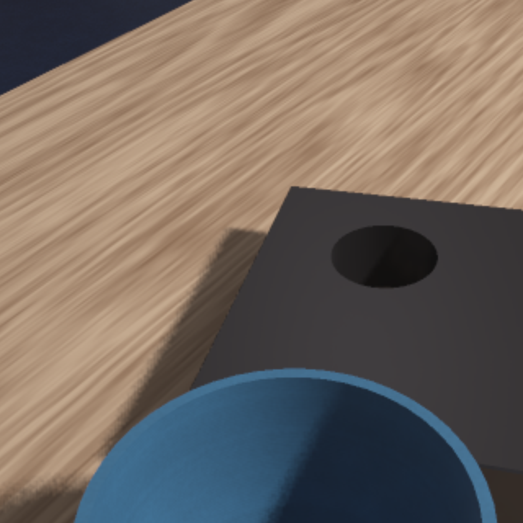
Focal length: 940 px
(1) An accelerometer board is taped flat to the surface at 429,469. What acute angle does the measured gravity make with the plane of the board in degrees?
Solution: 5°
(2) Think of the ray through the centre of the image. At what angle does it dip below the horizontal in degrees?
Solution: 36°
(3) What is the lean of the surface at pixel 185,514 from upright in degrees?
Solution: 12°
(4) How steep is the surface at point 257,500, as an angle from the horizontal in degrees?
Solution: 75°
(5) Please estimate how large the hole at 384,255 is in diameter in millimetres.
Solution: 29 millimeters
